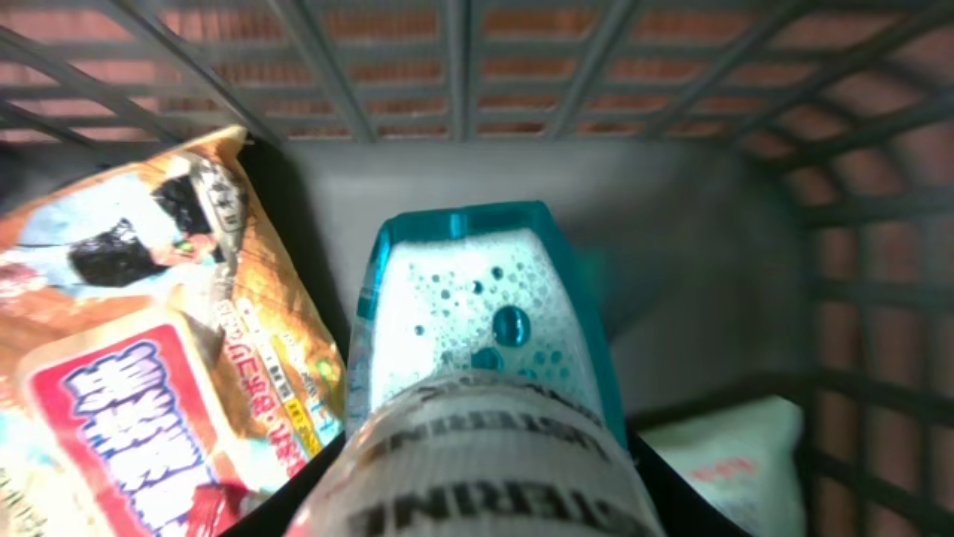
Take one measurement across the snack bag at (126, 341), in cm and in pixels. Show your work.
Physical size ≈ 11.2 cm
Endpoints: (64, 190), (191, 497)
Size in pixels = √((191 − 64)² + (497 − 190)²) = 332 px
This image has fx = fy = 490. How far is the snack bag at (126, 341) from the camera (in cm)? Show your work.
Depth = focal length × physical size / size in pixels = 490 × 11.2 / 332 = 16.5 cm
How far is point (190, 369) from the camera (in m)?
0.168
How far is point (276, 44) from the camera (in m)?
0.114
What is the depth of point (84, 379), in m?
0.158
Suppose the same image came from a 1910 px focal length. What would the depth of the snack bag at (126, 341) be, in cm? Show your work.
Depth = focal length × physical size / size in pixels = 1910 × 11.2 / 332 = 64.4 cm
